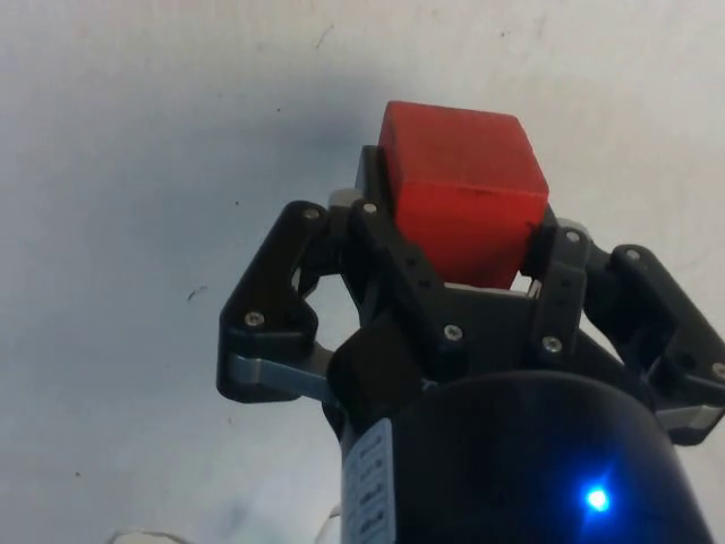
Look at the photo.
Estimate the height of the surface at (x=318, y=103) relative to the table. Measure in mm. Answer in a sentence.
Its height is 0 mm.
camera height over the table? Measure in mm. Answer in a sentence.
The camera is at 307 mm.
